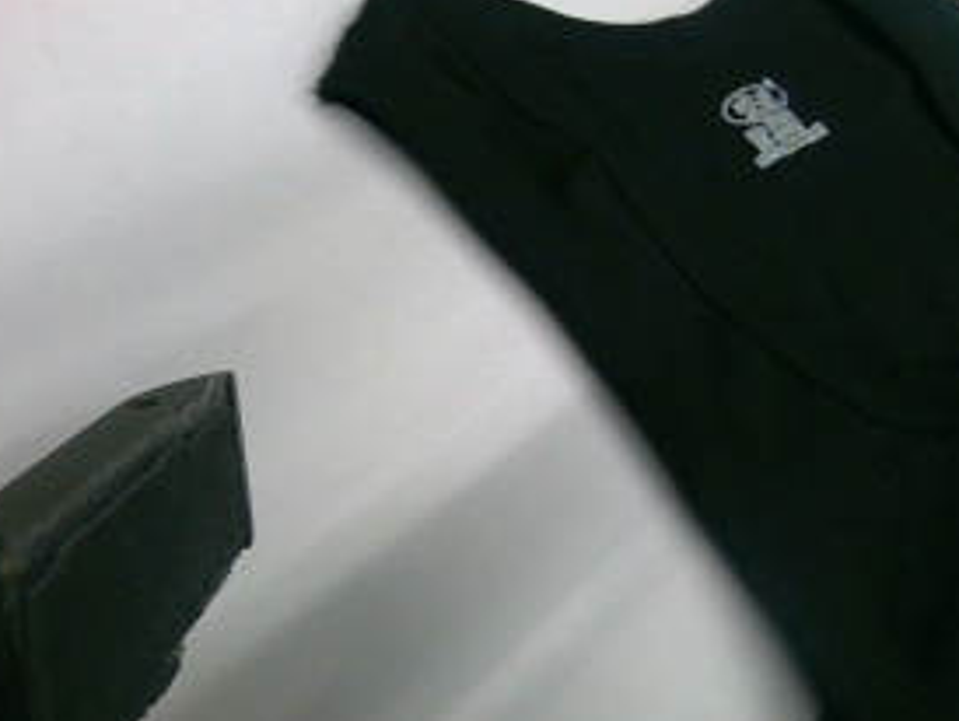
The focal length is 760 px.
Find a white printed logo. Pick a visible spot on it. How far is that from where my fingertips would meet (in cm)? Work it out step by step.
Where the fingertips would meet: at (614, 400), depth ~ 11.4 cm
White printed logo: at (778, 134), depth ~ 20.2 cm
Ahead = object depth - fingertip depth = 20.2 - 11.4 = 8.8 cm
Right of the fingertips ~ 5.1 cm
Down from the fingertips ~ -6.5 cm
Straight-line distance = sqrt(ahead**2 + right**2 + down**2) = sqrt(8.8**2 + 5.1**2 + (-6.5)**2) = 12.1 cm
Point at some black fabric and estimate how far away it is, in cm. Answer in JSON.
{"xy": [810, 306], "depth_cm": 18.0}
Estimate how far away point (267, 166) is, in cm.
15.6
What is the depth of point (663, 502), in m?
0.153
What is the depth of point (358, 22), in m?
0.172
